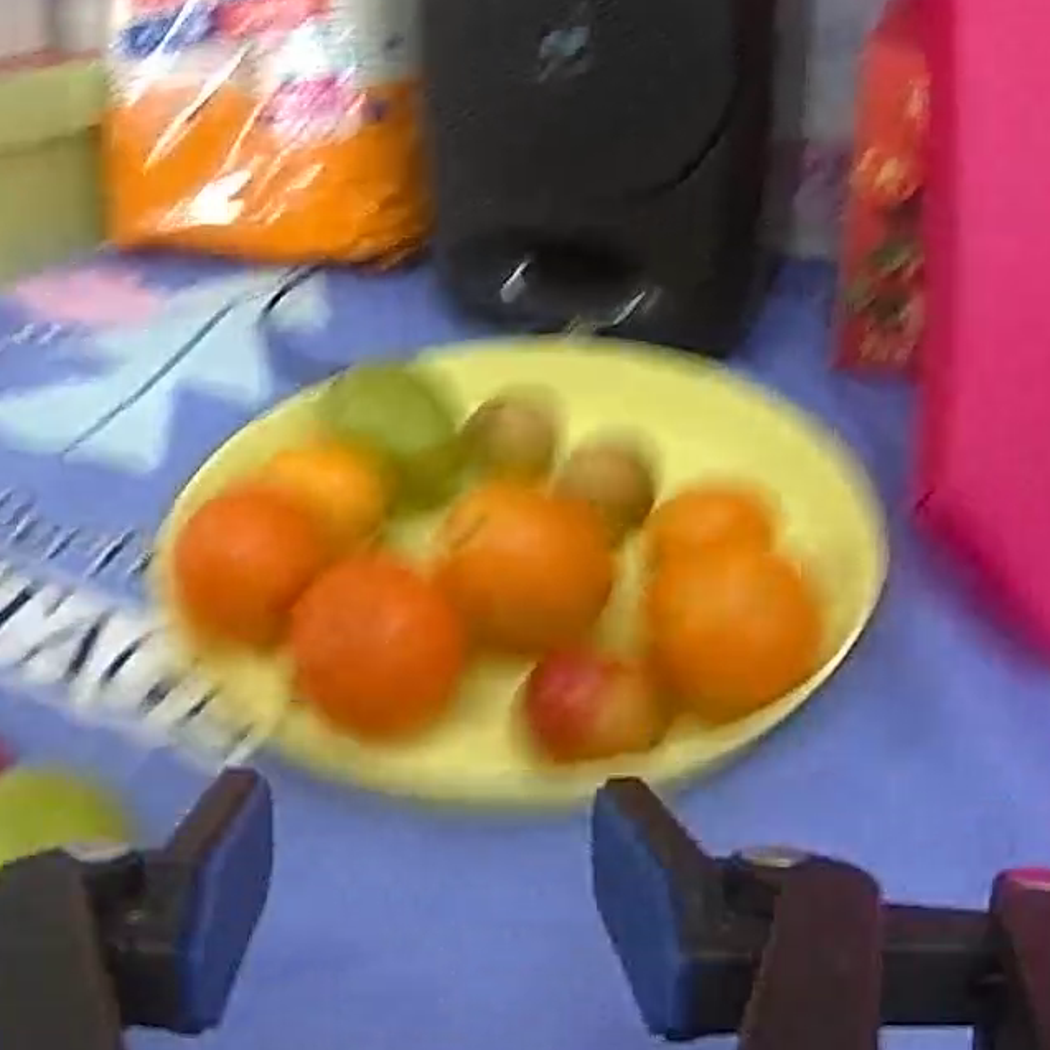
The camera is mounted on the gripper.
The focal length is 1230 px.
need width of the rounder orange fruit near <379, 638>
3.9 centimetres.
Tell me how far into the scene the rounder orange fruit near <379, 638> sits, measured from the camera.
25.5 centimetres.
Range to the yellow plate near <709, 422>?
34.8 centimetres.
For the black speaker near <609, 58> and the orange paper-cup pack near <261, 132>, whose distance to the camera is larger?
The orange paper-cup pack.
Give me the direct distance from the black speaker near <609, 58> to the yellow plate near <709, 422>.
12.4 centimetres.
